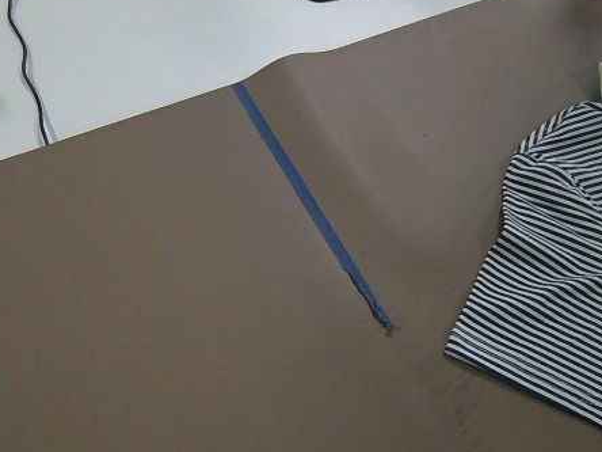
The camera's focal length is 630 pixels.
the surface at (248, 411) z-depth ... 0.407 metres
the surface at (236, 158) z-depth ... 0.510 metres
the surface at (275, 110) z-depth ... 0.537 metres
